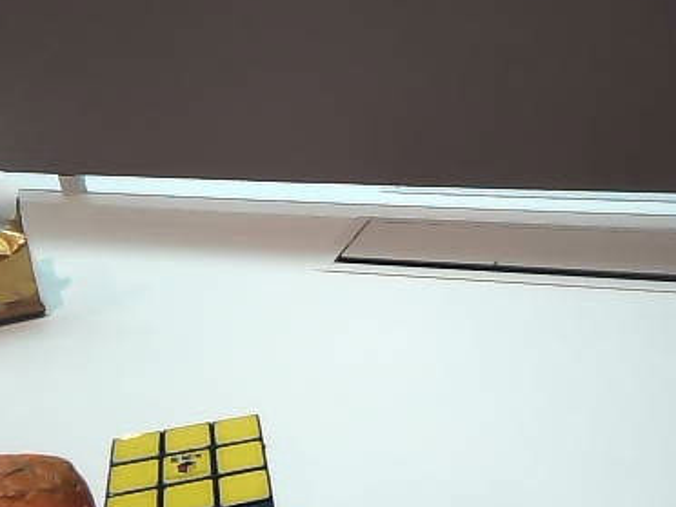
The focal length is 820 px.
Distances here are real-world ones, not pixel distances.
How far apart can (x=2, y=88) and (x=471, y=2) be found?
445mm

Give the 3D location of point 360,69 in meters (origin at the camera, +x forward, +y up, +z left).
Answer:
(0.688, 0.149, -0.019)

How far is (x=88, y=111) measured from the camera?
0.786m

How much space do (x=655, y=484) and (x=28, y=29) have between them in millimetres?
660

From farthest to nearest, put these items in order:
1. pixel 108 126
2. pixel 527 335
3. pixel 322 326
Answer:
pixel 108 126 > pixel 322 326 > pixel 527 335

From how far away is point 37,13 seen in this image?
762mm

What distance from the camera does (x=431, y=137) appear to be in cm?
69.1

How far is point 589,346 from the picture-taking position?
18.71 inches

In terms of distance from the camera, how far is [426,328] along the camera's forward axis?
513 mm

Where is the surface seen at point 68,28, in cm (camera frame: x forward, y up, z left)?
(75.8, 19.5, 23.4)

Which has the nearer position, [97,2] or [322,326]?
[322,326]

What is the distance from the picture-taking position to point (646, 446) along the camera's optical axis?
0.380m

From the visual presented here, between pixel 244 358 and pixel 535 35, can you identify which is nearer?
pixel 244 358

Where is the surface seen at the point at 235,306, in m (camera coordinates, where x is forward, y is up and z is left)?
(0.568, -0.036, 0.070)

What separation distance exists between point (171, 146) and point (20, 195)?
0.602ft

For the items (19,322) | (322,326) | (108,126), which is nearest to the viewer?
(322,326)

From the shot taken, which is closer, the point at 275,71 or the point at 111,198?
the point at 275,71

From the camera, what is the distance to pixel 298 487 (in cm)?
37.4

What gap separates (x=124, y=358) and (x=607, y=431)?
28.7cm

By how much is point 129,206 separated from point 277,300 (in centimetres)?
28.0

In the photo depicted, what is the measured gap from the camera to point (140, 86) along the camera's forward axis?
0.758 meters

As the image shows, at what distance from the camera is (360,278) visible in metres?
0.594

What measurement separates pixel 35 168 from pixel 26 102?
6.4 cm
